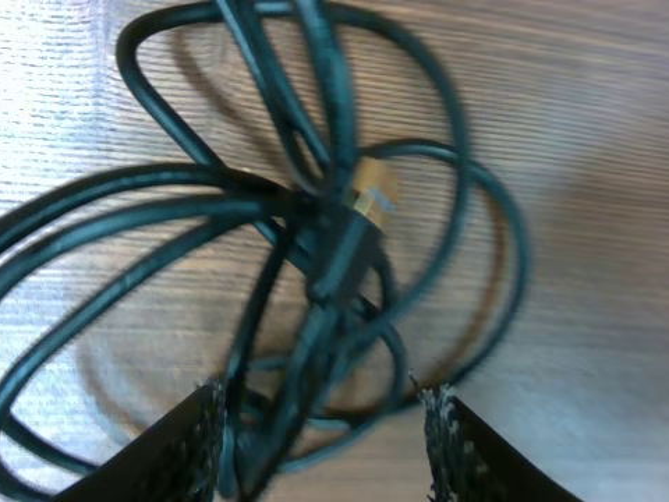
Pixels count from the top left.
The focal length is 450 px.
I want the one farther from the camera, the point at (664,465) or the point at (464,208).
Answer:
point at (664,465)
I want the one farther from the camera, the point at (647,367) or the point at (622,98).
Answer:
point at (647,367)
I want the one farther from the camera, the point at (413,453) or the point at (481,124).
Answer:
point at (413,453)
